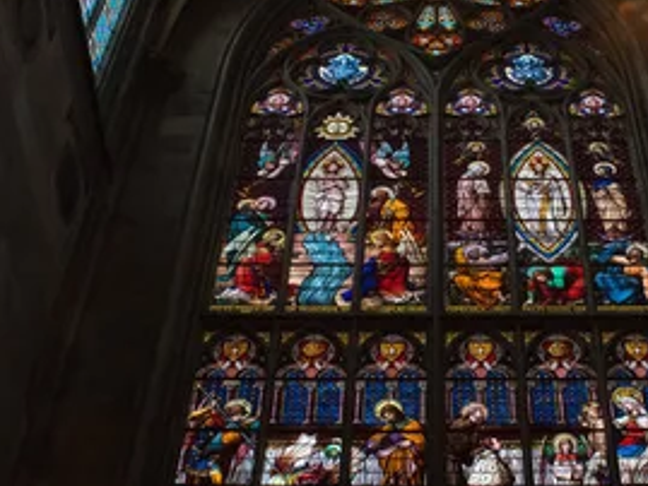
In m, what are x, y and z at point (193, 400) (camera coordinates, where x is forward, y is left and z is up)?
(9.66, 0.94, -1.15)

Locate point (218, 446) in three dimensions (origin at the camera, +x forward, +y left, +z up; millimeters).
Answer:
(9278, 737, -1430)

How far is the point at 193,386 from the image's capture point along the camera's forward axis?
9.75 metres

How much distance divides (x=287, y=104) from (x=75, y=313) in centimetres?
371

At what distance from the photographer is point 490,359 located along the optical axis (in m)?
9.65

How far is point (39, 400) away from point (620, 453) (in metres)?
4.05

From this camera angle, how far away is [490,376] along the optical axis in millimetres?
9536

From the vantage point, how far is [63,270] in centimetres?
997

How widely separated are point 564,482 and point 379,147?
4.20 m

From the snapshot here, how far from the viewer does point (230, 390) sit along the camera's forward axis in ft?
31.8

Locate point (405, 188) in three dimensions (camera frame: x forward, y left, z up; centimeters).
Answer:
(1138, -73, 48)

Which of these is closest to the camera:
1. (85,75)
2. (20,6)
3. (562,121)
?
(20,6)

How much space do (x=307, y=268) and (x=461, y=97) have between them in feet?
9.68

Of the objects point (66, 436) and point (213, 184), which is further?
point (213, 184)

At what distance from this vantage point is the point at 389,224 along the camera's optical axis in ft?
36.0

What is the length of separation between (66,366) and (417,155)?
3.93 metres

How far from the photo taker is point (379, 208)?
36.7ft

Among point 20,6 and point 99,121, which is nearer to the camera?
point 20,6

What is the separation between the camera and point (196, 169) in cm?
1131

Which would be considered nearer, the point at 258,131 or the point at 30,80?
the point at 30,80

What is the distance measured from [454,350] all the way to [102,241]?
9.74 ft

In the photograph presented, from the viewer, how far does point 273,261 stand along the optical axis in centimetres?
1076

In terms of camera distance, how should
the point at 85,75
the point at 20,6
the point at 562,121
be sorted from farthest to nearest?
the point at 562,121 → the point at 85,75 → the point at 20,6
